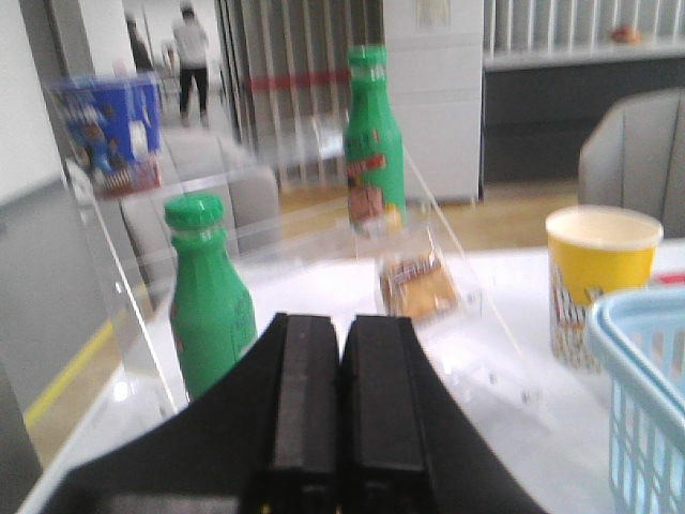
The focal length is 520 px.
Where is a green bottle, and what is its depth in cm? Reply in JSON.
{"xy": [212, 311], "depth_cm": 40.2}
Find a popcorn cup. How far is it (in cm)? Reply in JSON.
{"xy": [603, 246], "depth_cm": 55.8}
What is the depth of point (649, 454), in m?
0.379
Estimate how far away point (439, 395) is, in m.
0.087
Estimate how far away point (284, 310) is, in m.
0.837
